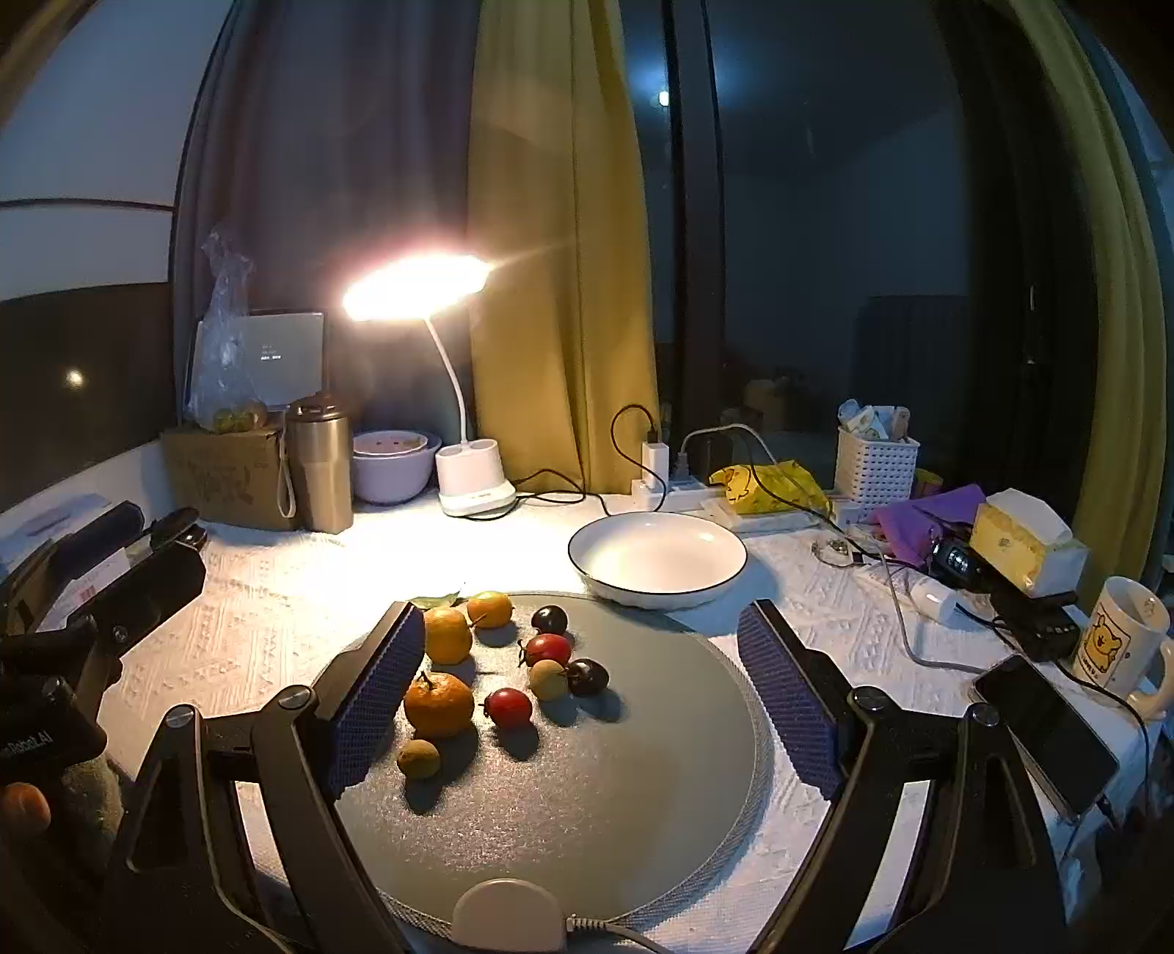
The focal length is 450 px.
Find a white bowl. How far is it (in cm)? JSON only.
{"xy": [650, 561], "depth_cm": 46.1}
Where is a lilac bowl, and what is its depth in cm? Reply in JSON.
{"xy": [381, 478], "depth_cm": 56.5}
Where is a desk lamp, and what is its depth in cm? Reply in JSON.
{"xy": [417, 286], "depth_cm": 43.9}
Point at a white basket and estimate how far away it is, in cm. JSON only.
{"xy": [874, 472], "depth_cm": 49.9}
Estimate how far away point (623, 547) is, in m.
0.490
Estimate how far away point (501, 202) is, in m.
0.495
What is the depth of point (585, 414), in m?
0.633
